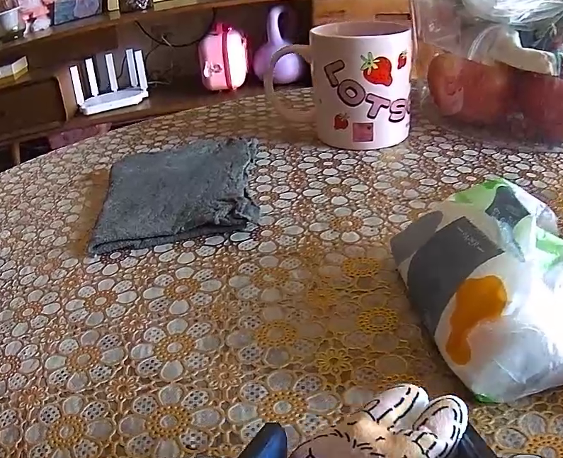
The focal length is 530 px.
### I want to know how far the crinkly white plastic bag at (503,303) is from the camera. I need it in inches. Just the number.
7.3

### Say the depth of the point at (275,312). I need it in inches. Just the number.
10.4

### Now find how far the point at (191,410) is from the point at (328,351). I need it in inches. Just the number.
2.6

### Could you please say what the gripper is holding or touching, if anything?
The gripper doesn't appear to be holding any of the items on the table, though a tan object with two ear-like shapes is visible right by it at the bottom edge.

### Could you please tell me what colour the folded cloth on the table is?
Dark grey

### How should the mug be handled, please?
Grip it gently by its handle or around its body and keep it upright, as it may be breakable or hold liquid.

